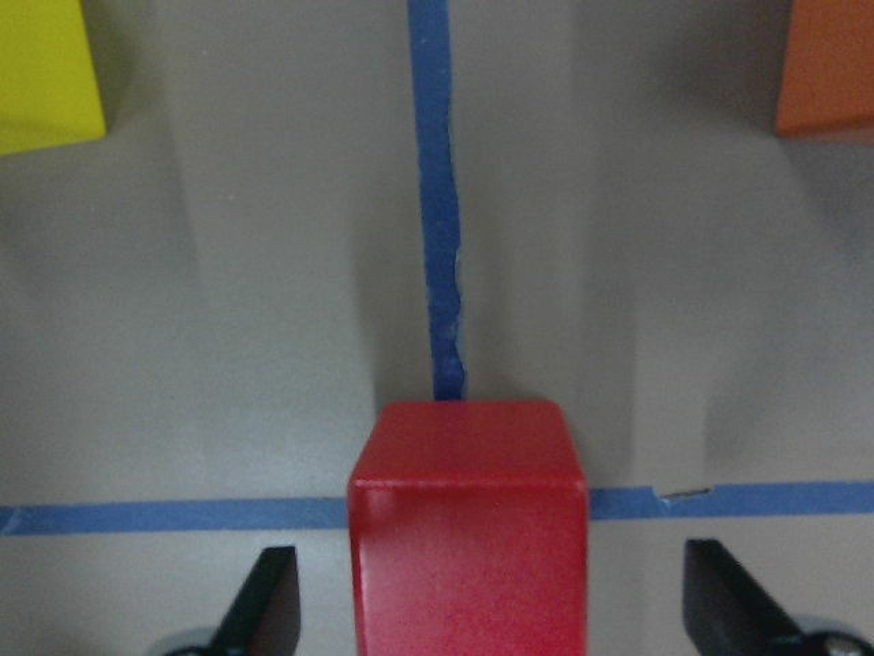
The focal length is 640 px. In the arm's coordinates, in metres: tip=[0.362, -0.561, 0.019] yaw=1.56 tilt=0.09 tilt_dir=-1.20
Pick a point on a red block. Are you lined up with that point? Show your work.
Red block: pixel (467, 525)
Where the gripper would land: (486, 556)
Error right in the picture ≈ -0.003 m
Error up in the picture ≈ 0.022 m
Picture right, in the arm's axes = (cos(yaw), sin(yaw)) = (cos(1.56), sin(1.56)) = (0.011, 1.000)
Picture up, in the arm's axes = (-sin(yaw), cos(yaw)) = (-1.000, 0.011)
Move = error right * picture right + error up * picture up = -0.003 * (0.011, 1.000) + 0.022 * (-1.000, 0.011) = (-0.022, -0.003) m
Goal = tip + move = (0.362, -0.561) + (-0.022, -0.003) = (0.340, -0.564) m
Length of the move = sqrt((-0.022)^2 + (-0.003)^2) = 0.022 m
Lined up (within 0.02 m)? 0.022 >= 0.02, so no
